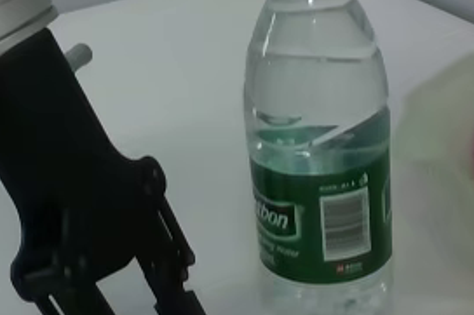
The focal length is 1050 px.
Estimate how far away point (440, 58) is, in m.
0.732
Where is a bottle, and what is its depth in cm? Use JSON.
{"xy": [316, 80], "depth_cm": 41.3}
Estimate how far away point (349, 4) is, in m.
0.413
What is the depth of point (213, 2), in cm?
90.6
